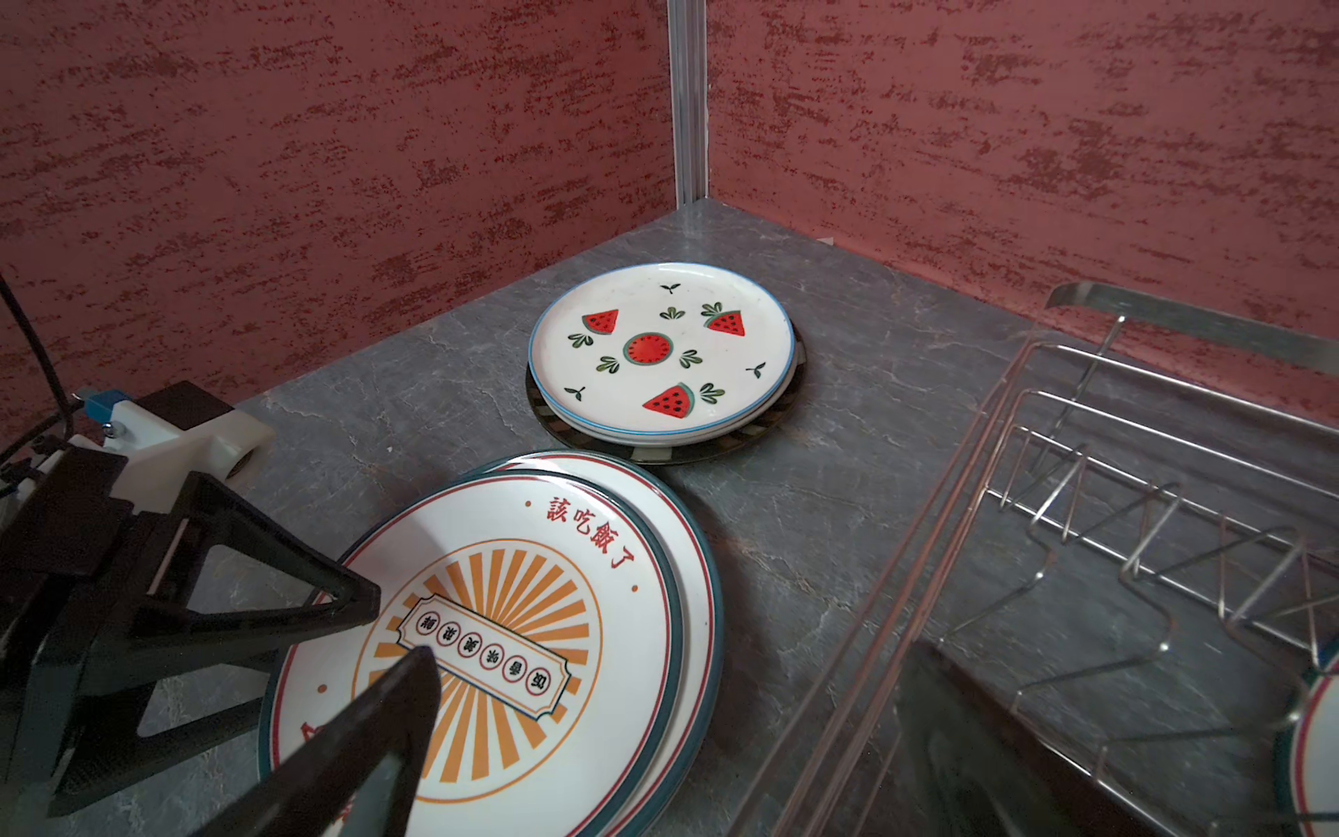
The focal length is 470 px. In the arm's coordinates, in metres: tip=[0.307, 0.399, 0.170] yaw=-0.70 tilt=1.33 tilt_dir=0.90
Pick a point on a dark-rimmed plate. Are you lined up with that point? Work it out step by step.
Dark-rimmed plate: pixel (724, 441)
Going straight down, the gripper lands: below the picture
Gap right in the picture ≈ 0.033 m
Gap up in the picture ≈ 0.182 m
Picture right, in the arm's axes = (cos(yaw), sin(yaw)) = (cos(-0.70), sin(-0.70)) = (0.765, -0.644)
Picture up, in the arm's axes = (-sin(yaw), cos(yaw)) = (0.644, 0.765)
Move = gap right × picture right + gap up × picture up = 0.033 × (0.765, -0.644) + 0.182 × (0.644, 0.765) = (0.142, 0.118) m
Goal = tip + move = (0.307, 0.399) + (0.142, 0.118) = (0.449, 0.517) m
Distance to move = √(0.142² + 0.118²) = 0.185 m
Lined up (within 0.02 m)? 0.185 ≥ 0.02, so no
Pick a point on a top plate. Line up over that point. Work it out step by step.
Top plate: pixel (508, 616)
Going straight down, the gripper lands: below the picture
Gap right in the picture ≈ -0.088 m
Gap up in the picture ≈ 0.079 m
Picture right, in the arm's axes = (cos(yaw), sin(yaw)) = (cos(-0.70), sin(-0.70)) = (0.765, -0.644)
Picture up, in the arm's axes = (-sin(yaw), cos(yaw)) = (0.644, 0.765)
Move = gap right × picture right + gap up × picture up = -0.088 × (0.765, -0.644) + 0.079 × (0.644, 0.765) = (-0.016, 0.117) m
Goal = tip + move = (0.307, 0.399) + (-0.016, 0.117) = (0.291, 0.516) m
Distance to move = √((-0.016)² + 0.117²) = 0.118 m
Lined up before the move (within 0.02 m)? 0.118 ≥ 0.02, so no
